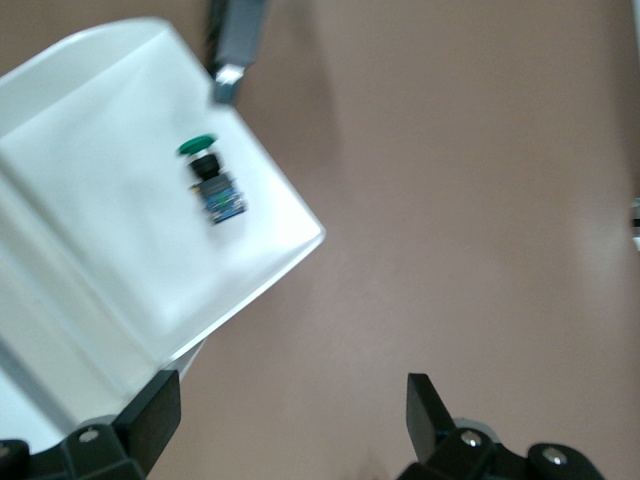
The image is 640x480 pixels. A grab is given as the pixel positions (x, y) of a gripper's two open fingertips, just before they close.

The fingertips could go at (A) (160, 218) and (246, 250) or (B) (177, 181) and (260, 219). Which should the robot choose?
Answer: B

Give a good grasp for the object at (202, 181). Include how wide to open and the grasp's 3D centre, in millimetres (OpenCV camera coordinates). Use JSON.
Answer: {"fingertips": [[186, 194], [240, 170]], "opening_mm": 57, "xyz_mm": [-107, -58, 381]}

